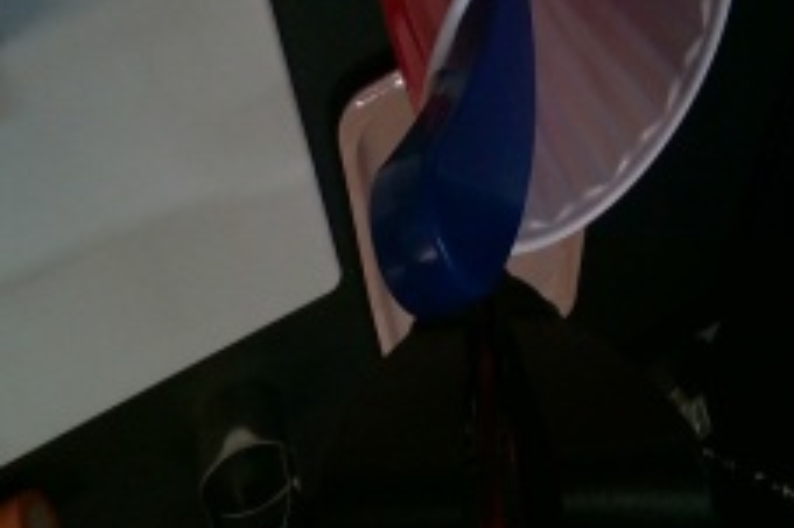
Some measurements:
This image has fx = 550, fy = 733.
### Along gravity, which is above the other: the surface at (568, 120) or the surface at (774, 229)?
The surface at (568, 120)

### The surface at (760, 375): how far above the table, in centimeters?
About 7.2 cm

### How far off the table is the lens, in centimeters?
About 20.8 cm

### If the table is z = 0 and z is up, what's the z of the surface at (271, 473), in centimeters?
About 3.1 cm

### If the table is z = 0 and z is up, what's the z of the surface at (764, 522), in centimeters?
About 14.5 cm

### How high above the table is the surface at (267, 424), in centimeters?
About 2.1 cm

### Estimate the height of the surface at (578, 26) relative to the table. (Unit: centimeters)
About 6.9 cm

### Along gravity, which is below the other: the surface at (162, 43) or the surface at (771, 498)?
The surface at (162, 43)

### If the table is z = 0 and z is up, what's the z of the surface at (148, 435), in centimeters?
About 0.0 cm

